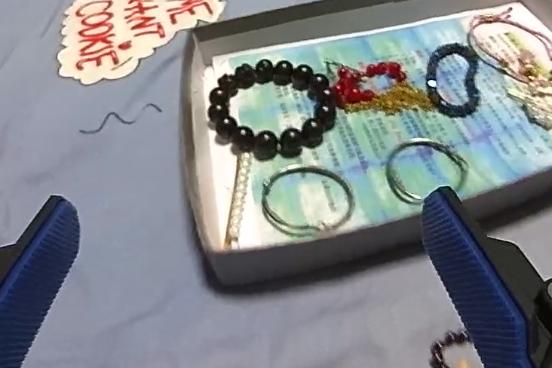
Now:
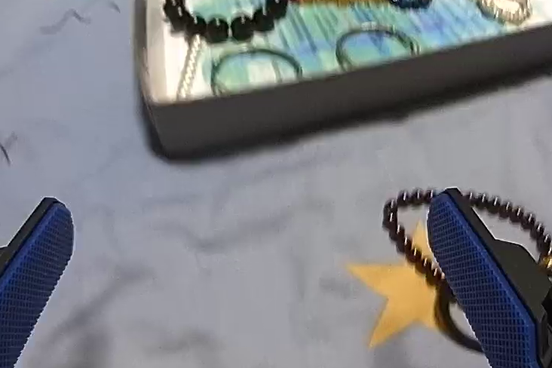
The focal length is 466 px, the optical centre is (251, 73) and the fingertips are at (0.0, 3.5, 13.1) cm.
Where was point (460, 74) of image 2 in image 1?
[509, 199]
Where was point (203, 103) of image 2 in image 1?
[262, 249]
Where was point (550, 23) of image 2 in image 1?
out of view
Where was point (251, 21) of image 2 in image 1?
[300, 135]
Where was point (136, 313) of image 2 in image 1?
out of view
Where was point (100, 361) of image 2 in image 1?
out of view
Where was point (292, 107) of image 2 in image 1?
[346, 246]
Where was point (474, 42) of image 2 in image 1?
[524, 166]
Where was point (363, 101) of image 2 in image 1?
[415, 237]
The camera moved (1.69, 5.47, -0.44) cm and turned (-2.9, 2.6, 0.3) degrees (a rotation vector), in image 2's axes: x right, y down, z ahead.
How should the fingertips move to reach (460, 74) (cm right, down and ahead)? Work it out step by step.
Match in image 1: (509, 199)
Lens distortion: too large to triangulate
Estimated depth ≈ 21.4 cm
Right of the camera ≈ 10.3 cm
Down from the camera ≈ 0.1 cm
Offset = (right, down, depth) - fingertips = (10.3, 0.1, 21.4) - (0.0, 3.5, 13.1) = (10.3, -3.4, 8.3) cm
Would the fingertips close on that exact spot? no
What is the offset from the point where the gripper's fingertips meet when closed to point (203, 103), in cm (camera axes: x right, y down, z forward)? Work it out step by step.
Match in image 1: (262, 249)
Lens distortion: too large to triangulate
Estimated depth ≈ 19.8 cm
Right of the camera = (x - centre x) * depth / focal length = (203 - 251) * 19.8 / 466 = -2.0 cm
Down from the camera = (y - centre y) * depth / focal length = (103 - 73) * 19.8 / 466 = 1.3 cm
Offset = (right, down, depth) - fingertips = (-2.0, 1.3, 19.8) - (0.0, 3.5, 13.1) = (-2.0, -2.2, 6.7) cm
Would the fingertips close on that exact spot? no
